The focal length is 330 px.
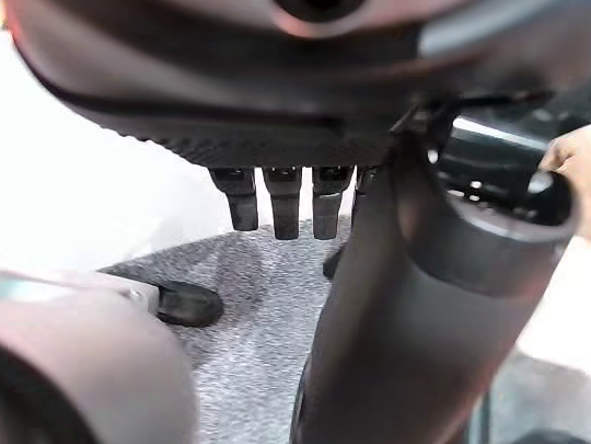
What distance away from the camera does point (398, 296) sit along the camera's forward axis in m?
0.060

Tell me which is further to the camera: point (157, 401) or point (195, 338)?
point (195, 338)

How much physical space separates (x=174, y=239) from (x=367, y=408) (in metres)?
0.585

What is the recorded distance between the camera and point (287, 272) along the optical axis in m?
0.632

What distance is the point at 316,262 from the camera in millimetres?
649

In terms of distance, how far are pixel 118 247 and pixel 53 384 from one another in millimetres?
554

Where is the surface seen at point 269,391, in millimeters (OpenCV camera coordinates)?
(-47, 307, 576)

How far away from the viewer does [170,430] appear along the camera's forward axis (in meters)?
0.148

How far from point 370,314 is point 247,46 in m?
0.049

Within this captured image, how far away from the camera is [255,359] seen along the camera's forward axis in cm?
58.3

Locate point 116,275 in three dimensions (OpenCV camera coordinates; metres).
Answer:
(-0.308, 0.094, 0.571)

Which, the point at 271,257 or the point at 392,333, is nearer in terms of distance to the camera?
the point at 392,333

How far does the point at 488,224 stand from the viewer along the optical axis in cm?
4.8

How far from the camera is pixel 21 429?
0.079 m

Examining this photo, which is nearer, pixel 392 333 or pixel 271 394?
pixel 392 333

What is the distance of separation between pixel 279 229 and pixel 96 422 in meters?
0.120

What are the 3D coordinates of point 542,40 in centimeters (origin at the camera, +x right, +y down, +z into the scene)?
(2.7, -2.0, 3.7)

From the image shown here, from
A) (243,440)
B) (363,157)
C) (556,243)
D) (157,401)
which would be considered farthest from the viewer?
(243,440)

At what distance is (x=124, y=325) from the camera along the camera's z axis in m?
0.184

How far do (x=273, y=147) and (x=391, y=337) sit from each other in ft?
0.151

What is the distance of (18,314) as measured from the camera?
10.8 cm

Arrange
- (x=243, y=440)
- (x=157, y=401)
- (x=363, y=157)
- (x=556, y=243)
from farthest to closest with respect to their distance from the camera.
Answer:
(x=243, y=440) → (x=157, y=401) → (x=363, y=157) → (x=556, y=243)

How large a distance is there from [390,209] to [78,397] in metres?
0.099
